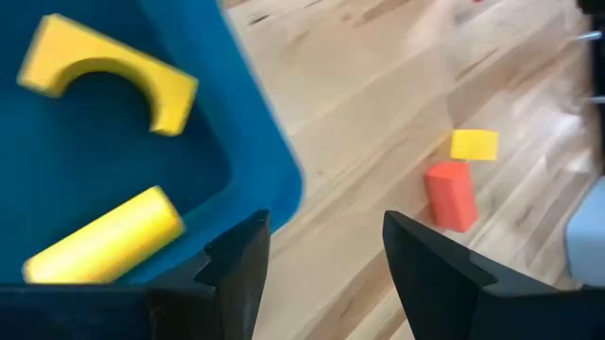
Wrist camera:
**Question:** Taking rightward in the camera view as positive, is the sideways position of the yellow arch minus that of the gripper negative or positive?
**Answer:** negative

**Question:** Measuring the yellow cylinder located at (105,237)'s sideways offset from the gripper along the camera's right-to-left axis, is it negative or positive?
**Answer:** positive

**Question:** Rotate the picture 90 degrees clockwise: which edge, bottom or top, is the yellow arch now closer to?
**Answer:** top

